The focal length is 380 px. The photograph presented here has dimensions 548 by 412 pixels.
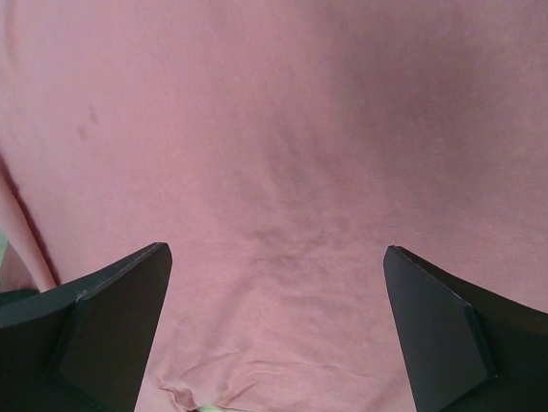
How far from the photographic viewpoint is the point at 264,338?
0.876 ft

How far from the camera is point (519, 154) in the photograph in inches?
6.14

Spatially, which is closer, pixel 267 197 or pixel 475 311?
pixel 475 311

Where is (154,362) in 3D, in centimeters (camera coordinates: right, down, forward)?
(-11.1, 14.5, 35.1)

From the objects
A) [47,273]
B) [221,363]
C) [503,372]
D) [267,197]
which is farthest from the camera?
[47,273]

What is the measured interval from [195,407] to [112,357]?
0.277m

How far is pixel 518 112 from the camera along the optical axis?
0.152 meters

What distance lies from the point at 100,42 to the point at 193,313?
20.9 cm

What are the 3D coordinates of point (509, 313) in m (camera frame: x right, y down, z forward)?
(0.051, 0.023, 0.080)

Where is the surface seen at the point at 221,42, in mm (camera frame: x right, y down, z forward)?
(-30, -92, 214)

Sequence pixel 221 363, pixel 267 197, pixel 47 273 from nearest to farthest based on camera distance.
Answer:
pixel 267 197, pixel 221 363, pixel 47 273

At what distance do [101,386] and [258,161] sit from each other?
0.497 feet

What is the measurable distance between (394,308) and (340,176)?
84mm

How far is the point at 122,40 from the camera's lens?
0.251m

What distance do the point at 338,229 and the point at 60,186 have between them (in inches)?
10.51

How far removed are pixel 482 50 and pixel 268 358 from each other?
0.229 m

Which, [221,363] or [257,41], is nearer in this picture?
[257,41]

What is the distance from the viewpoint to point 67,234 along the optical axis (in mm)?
362

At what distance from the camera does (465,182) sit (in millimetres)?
170

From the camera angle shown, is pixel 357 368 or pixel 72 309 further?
pixel 357 368

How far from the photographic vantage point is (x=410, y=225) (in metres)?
0.189

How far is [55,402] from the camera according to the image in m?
0.077

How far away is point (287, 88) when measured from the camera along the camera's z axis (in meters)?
0.201
